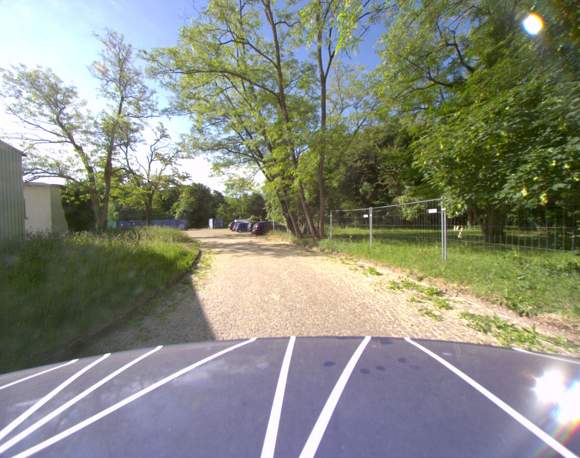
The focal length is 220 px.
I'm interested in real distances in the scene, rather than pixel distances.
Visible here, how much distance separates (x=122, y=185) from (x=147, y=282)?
1895cm

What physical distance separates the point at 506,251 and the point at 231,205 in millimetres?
66836

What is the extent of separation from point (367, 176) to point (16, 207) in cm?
3846

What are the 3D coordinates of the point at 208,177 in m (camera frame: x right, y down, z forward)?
(-6.17, -3.88, 16.85)

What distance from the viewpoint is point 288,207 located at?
16.4 meters

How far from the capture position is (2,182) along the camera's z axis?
313 inches

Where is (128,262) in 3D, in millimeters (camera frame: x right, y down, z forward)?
(-4006, 828, 5566)

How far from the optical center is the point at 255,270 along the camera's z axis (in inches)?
306

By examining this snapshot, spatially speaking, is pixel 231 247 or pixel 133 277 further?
pixel 231 247

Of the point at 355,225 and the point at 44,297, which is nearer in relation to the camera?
the point at 44,297

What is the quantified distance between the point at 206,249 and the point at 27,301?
492 inches

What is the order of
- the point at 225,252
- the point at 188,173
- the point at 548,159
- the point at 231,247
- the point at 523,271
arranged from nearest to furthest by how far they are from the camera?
the point at 548,159 < the point at 523,271 < the point at 225,252 < the point at 231,247 < the point at 188,173

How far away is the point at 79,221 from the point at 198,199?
47.3m

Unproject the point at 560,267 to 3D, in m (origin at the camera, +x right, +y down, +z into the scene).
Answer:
(7.02, 1.01, 5.68)

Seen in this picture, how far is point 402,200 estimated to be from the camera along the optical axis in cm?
2671

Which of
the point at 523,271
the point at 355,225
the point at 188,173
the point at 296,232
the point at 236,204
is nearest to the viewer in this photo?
the point at 523,271

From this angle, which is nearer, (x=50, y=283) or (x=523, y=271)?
(x=50, y=283)

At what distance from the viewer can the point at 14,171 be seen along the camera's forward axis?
8.50 metres

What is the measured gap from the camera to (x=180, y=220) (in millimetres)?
51171

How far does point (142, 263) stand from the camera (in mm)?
5868

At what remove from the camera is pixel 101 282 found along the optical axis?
426 centimetres

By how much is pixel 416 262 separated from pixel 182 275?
7186mm

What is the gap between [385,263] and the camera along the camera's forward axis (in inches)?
274
